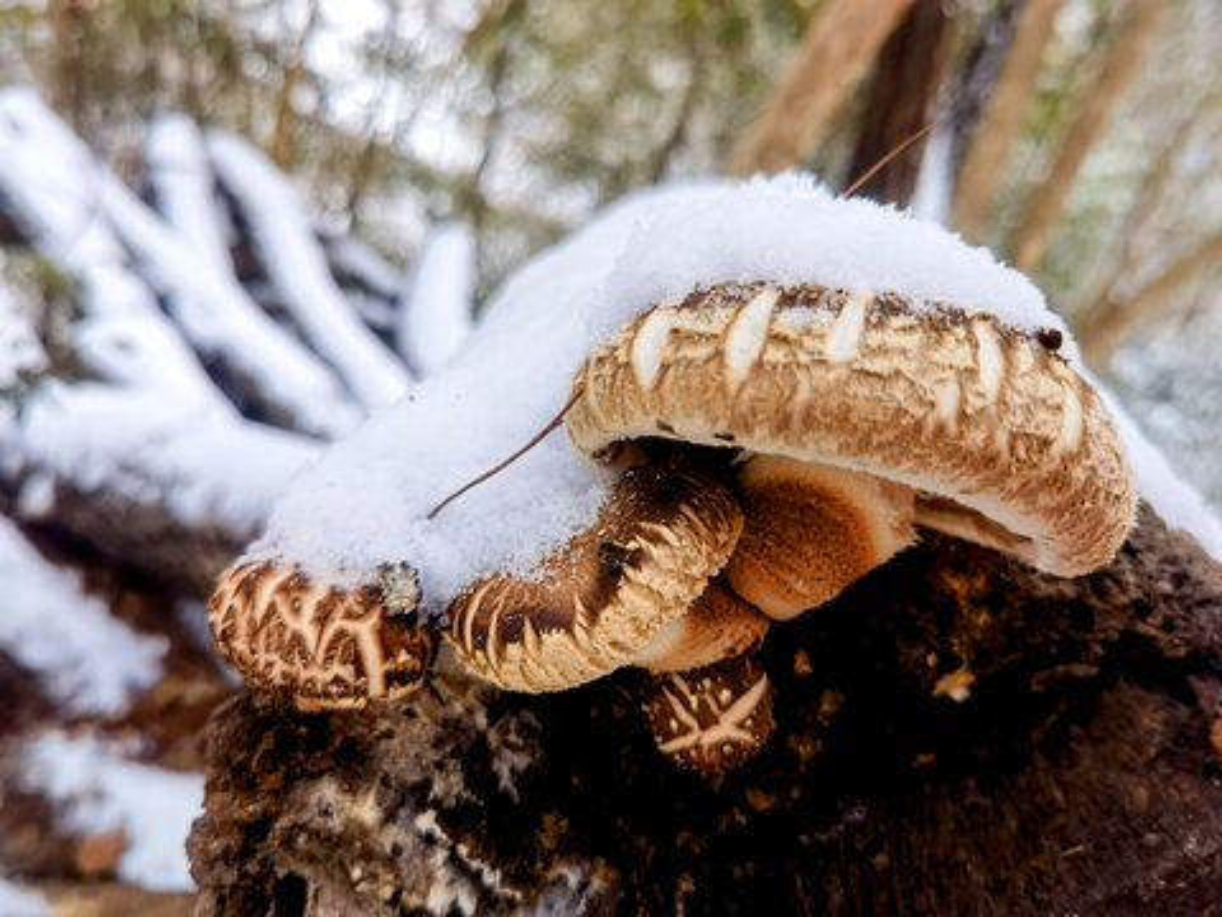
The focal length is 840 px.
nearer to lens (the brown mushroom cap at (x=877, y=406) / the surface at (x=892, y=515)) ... the brown mushroom cap at (x=877, y=406)
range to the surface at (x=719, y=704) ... 0.167m
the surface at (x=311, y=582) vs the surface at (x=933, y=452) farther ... the surface at (x=311, y=582)
